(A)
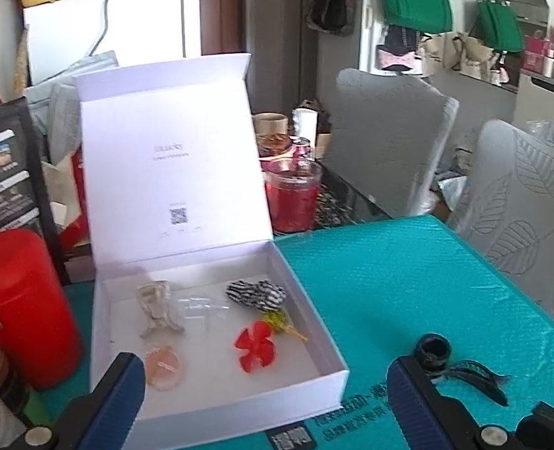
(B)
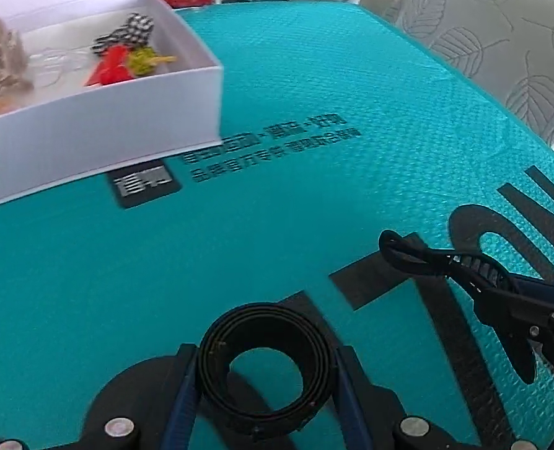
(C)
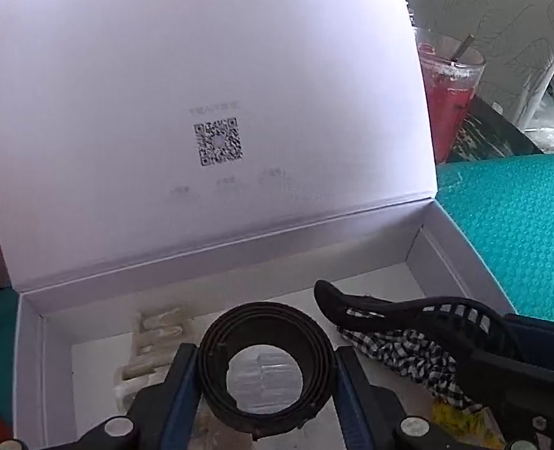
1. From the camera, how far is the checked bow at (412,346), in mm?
Seen from the camera, the checked bow at (412,346) lies at a depth of 158 mm.
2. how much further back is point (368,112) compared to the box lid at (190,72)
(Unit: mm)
The extra depth of point (368,112) over the box lid at (190,72) is 23 mm.
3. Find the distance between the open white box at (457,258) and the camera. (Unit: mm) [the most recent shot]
The distance between the camera and the open white box at (457,258) comes out to 182 mm.
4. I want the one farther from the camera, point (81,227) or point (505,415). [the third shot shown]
Of point (81,227) and point (505,415), the more distant from the viewpoint is point (81,227).
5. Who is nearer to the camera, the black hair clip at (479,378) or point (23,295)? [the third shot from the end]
Weighing the black hair clip at (479,378) against point (23,295) for camera distance, the nearer is point (23,295).
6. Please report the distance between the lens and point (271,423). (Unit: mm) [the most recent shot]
Seen from the camera, point (271,423) lies at a depth of 96 mm.
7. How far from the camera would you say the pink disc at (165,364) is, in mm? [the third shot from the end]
The distance from the camera to the pink disc at (165,364) is 352 mm.
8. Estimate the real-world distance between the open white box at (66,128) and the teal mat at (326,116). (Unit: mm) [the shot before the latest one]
The segment joining the open white box at (66,128) and the teal mat at (326,116) has a length of 192 mm.
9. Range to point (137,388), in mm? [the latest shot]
The range from the camera to point (137,388) is 118 mm.
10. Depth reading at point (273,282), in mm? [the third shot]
Point (273,282) sits 199 mm from the camera.
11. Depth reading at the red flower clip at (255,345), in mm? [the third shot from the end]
From where the picture was taken, the red flower clip at (255,345) is about 362 mm away.
